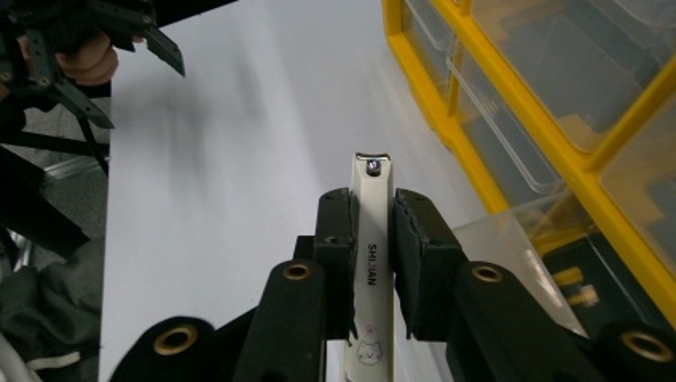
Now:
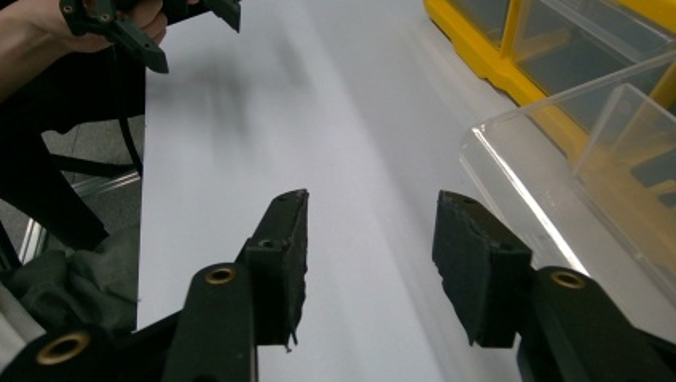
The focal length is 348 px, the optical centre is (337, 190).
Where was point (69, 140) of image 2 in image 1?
[54, 115]
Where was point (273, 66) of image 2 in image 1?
[233, 91]
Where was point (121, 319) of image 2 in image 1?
[91, 330]
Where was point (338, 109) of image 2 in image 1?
[290, 150]
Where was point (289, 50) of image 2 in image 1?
[250, 73]
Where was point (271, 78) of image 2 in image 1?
[230, 107]
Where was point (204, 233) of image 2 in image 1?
[156, 278]
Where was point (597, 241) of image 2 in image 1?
hidden
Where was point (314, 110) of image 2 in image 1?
[268, 150]
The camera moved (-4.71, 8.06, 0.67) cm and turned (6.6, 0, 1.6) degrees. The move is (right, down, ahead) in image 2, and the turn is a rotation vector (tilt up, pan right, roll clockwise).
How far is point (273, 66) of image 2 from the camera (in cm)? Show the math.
Match in image 1: (233, 91)
Lens distortion: small
Without the rotation = (233, 91) rotated by (-6.6, 0, -1.6) degrees = (233, 136)
Parallax in y = 136 − 66 = 70 px
Pixels from centre = 136 − 190 = -54 px
Depth = (focal length × move down − pixels from centre × move ahead) ÷ parallax = (348 × 8.06 − (-54) × 0.67) ÷ 70 = (2804.88 − (-36.18)) ÷ 70 = 2841.06 ÷ 70 = 40.6 cm
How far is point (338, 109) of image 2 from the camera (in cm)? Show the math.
Match in image 1: (290, 150)
Lens distortion: small
Without the rotation = (290, 150) rotated by (-6.6, 0, -1.6) degrees = (290, 192)
Parallax in y = 192 − 109 = 83 px
Pixels from centre = 192 − 190 = 2 px
Depth = (focal length × move down − pixels from centre × move ahead) ÷ parallax = (348 × 8.06 − 2 × 0.67) ÷ 83 = (2804.88 − 1.34) ÷ 83 = 2803.54 ÷ 83 = 33.8 cm
